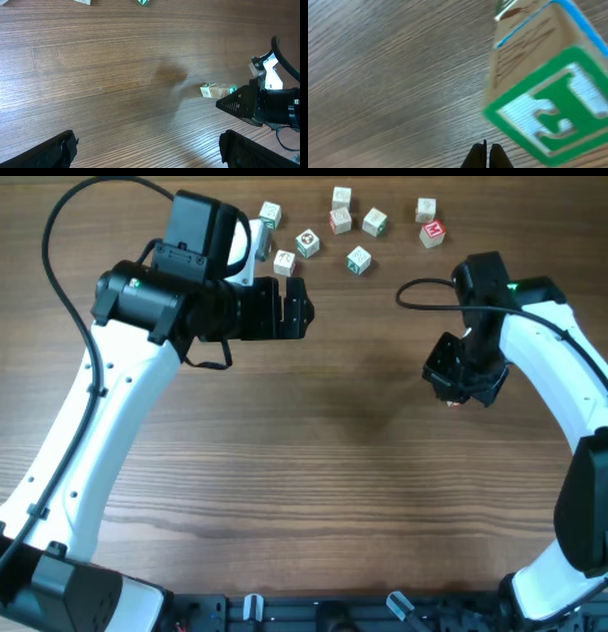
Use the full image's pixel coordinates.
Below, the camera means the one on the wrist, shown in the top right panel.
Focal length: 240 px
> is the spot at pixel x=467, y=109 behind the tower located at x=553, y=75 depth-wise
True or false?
true
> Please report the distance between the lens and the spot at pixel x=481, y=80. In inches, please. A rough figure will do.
6 inches
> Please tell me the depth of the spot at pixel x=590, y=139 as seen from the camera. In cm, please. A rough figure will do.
6 centimeters
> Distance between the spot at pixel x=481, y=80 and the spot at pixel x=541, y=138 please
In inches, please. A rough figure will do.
4 inches
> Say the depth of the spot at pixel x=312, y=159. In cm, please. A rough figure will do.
26 centimeters
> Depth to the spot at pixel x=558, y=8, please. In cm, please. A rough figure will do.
6 centimeters
